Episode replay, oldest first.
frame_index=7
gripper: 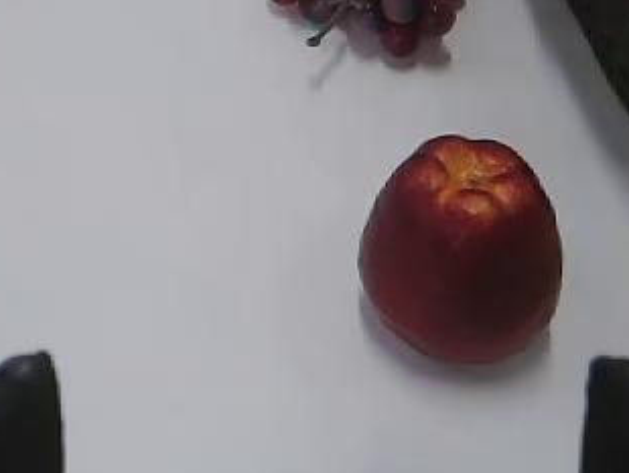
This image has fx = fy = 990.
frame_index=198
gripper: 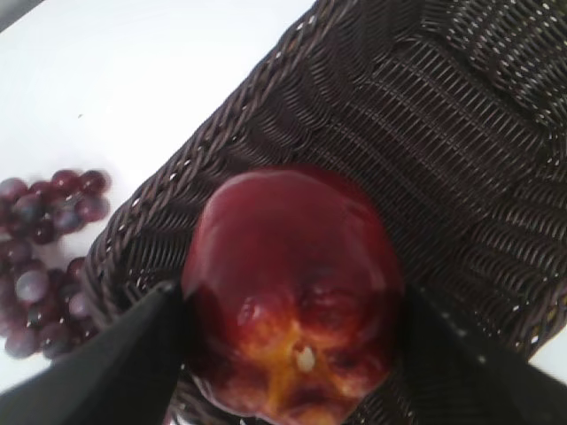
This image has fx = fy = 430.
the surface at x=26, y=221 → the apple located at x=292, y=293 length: 0.27 metres
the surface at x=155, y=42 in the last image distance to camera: 0.31 metres
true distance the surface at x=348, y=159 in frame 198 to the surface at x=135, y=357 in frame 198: 0.22 metres
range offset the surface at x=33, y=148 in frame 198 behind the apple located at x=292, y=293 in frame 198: 0.22 metres
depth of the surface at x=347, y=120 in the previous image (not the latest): 0.46 metres
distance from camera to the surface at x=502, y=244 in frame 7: 0.34 metres
